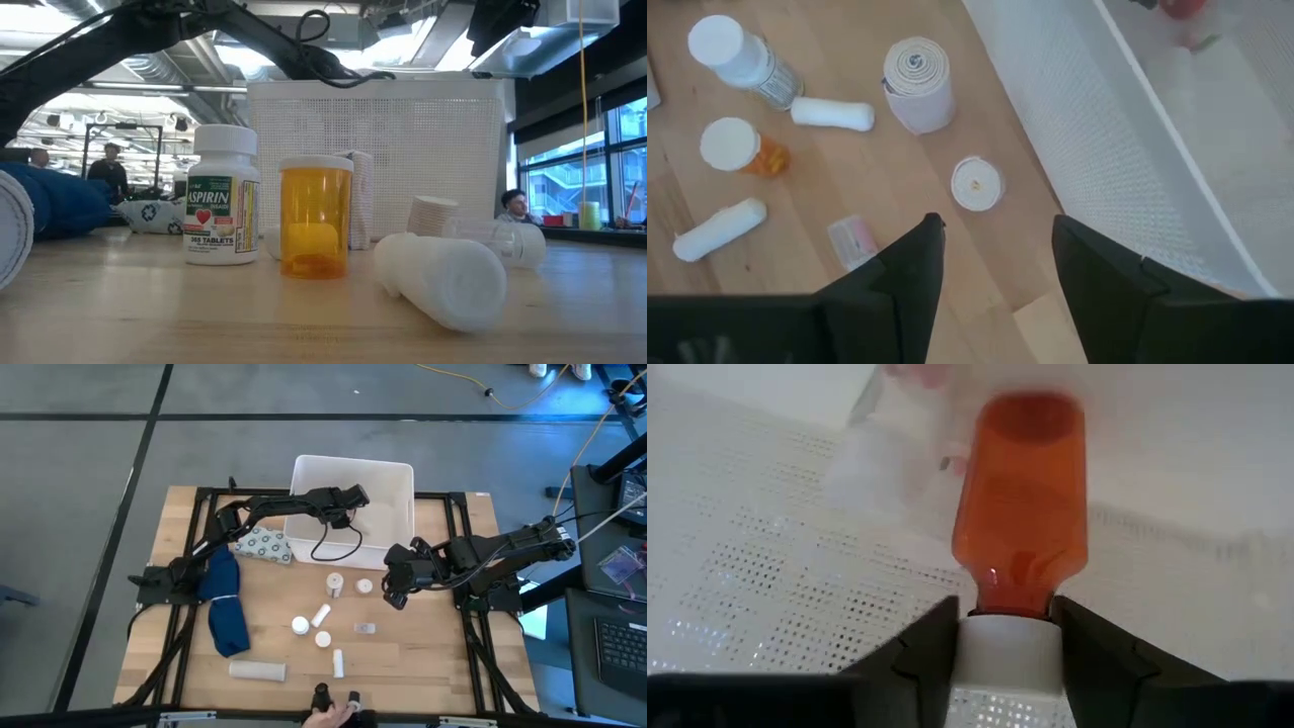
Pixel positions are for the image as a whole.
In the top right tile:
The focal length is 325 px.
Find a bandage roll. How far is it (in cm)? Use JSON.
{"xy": [917, 83], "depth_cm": 24.8}
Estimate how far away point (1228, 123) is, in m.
0.35
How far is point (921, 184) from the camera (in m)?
0.34
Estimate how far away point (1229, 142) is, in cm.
34.6
